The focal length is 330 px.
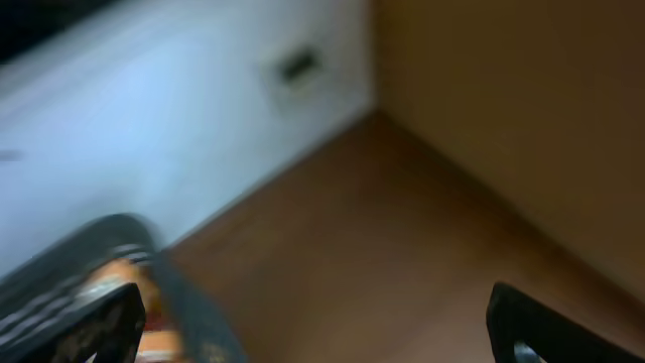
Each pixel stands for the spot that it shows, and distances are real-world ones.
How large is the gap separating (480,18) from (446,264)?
1.251ft

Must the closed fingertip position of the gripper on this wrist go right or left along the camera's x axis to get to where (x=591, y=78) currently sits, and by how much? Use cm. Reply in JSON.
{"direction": "right", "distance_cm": 30.3}

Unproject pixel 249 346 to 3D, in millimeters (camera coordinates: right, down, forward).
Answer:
(-117, 278, 544)

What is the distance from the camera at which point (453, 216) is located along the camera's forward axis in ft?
1.98

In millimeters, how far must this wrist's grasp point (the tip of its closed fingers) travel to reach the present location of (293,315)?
506

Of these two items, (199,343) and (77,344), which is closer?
(77,344)

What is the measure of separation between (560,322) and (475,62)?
19.25 inches

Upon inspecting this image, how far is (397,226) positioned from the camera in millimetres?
612

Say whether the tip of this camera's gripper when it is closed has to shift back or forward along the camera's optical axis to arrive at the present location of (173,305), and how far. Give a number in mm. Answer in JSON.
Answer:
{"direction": "forward", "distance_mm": 219}

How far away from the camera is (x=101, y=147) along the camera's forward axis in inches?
18.09

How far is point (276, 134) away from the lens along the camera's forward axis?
0.66 m

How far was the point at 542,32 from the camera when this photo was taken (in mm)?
376

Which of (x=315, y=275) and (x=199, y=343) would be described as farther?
(x=315, y=275)

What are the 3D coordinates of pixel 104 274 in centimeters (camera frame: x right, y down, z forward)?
(-27.0, 11.8, 40.6)

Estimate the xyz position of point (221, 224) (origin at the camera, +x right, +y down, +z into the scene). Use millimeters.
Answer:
(-205, 92, 681)

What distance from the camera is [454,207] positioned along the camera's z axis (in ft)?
2.01

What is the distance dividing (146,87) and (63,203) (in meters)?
0.22

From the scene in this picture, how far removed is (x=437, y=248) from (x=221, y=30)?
0.49 m

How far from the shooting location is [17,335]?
39.7 centimetres

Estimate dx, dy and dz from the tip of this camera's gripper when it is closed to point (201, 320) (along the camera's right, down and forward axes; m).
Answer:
(-0.116, 0.102, 0.223)

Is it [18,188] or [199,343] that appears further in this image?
[18,188]

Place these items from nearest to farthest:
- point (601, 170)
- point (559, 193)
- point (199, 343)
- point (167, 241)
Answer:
point (199, 343) < point (601, 170) < point (559, 193) < point (167, 241)

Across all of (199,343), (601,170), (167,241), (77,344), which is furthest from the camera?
(167,241)

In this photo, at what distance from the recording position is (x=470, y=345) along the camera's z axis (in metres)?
0.49

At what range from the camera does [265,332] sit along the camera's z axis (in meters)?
0.55

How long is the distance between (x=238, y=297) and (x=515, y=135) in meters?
0.54

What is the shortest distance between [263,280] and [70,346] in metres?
0.56
